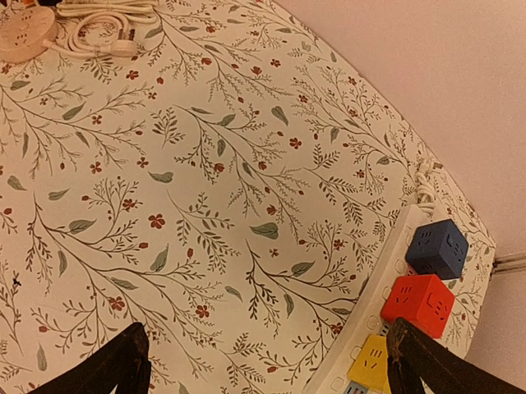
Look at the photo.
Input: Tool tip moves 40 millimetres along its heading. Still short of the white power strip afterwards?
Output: yes
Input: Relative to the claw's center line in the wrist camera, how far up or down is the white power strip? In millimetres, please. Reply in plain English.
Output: 204 millimetres down in the tool frame.
